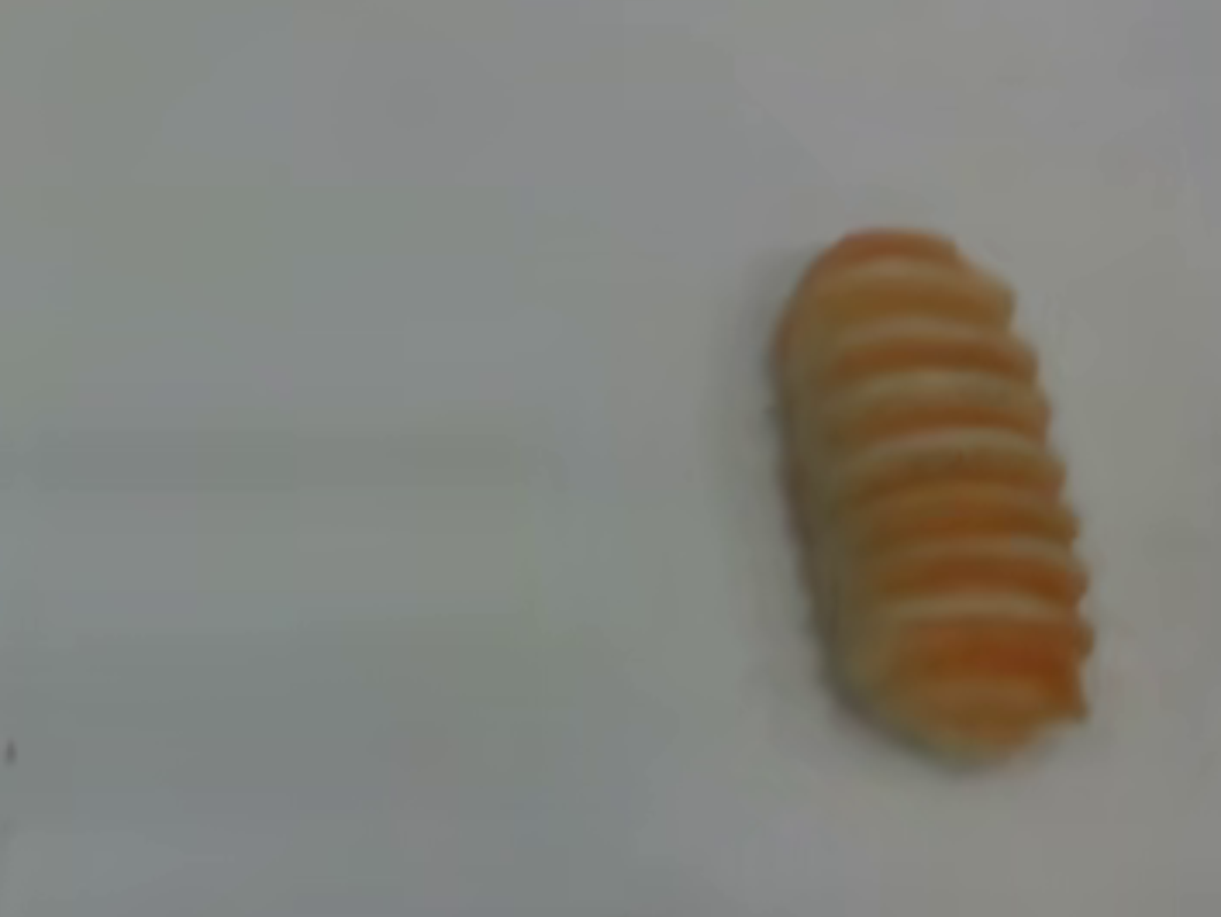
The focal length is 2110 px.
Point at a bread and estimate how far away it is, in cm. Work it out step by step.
Location: (932, 511)
Edges: (797, 521), (1061, 468)
Size in the image = √((1061 - 797)² + (521 - 468)²) = 269 px
Physical size ≈ 6.4 cm
Depth = focal length × physical size / size in the image = 2110 × 6.4 / 269 = 50.2 cm
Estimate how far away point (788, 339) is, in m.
0.565
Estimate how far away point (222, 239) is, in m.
0.605
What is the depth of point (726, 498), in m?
0.562
